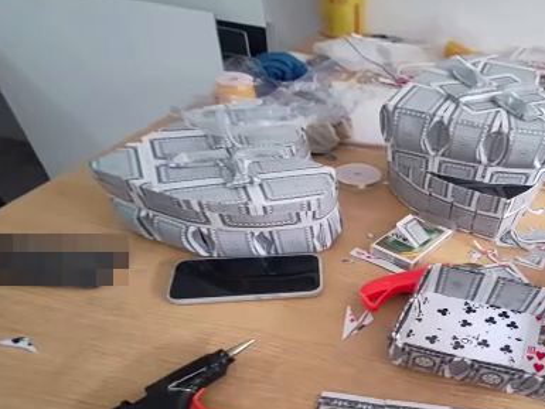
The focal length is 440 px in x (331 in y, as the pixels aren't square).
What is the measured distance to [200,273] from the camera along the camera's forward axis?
64.4 cm

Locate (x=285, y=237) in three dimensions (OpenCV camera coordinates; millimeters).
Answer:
(12, 46, 513)

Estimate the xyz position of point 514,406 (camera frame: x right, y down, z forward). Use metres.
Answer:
(0.202, 0.231, 0.315)

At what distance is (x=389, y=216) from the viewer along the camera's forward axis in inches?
23.89

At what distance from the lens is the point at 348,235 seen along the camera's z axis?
57.4 cm

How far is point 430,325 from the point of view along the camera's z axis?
0.416 meters

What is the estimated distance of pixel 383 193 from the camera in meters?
0.658

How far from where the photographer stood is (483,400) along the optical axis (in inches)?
12.91

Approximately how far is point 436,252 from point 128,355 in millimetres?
350

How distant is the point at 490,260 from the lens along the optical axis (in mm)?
492

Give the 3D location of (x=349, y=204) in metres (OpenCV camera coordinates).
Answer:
(0.105, -0.005, 0.651)

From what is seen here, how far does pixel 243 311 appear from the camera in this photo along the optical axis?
1.556 ft

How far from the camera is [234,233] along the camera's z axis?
0.509 metres

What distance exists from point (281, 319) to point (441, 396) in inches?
7.53
